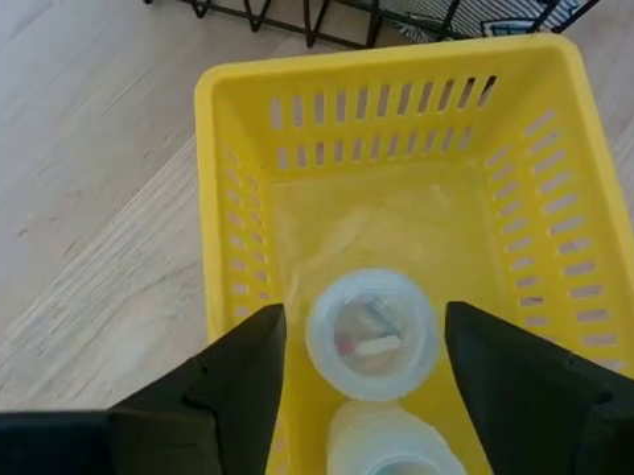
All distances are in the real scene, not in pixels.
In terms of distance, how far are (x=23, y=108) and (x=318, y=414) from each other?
16.9cm

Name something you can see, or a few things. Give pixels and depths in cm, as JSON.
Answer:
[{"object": "yellow bin", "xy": [238, 251], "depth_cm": 12.2}, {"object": "small white bottle", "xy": [373, 333], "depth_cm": 13.7}]

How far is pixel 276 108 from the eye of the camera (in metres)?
0.13

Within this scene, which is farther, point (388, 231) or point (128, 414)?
point (388, 231)

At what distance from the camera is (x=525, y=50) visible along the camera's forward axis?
4.66 inches

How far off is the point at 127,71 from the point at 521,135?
6.17 inches

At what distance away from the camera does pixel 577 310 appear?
0.12m

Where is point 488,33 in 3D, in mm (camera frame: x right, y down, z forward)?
(60, -72, 149)

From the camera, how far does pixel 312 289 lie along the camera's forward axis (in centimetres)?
15.8

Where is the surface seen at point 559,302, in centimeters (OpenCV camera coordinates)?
(7.6, 2.0, 13.1)

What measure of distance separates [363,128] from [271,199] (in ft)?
0.15

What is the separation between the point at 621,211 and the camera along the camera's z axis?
0.11 m

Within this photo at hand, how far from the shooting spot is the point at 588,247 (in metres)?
0.12

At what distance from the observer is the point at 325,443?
0.473 ft

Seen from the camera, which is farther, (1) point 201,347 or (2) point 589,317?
(1) point 201,347

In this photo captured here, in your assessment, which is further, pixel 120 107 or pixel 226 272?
pixel 120 107

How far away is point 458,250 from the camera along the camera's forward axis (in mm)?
160

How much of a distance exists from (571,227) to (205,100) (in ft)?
0.36
